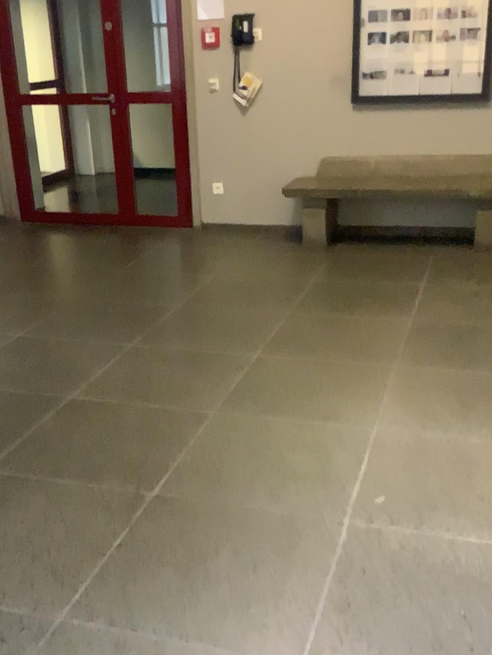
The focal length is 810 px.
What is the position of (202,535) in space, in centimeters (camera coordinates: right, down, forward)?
(-14, 67, 258)

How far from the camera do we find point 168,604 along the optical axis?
2.26 meters

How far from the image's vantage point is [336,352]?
4.00 meters

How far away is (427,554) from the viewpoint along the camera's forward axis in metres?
2.45

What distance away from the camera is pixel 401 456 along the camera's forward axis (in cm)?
303

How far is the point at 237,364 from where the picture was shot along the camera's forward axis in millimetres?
3900

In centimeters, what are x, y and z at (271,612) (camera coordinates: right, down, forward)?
(7, 79, 221)

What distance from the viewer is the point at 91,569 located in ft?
7.93

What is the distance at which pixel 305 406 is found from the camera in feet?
11.3

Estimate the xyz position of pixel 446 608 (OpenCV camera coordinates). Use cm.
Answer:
(55, 78, 222)

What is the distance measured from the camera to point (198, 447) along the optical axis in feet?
10.3

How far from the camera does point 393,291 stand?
4.90m

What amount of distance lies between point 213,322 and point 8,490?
6.05ft

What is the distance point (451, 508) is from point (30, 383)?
202cm
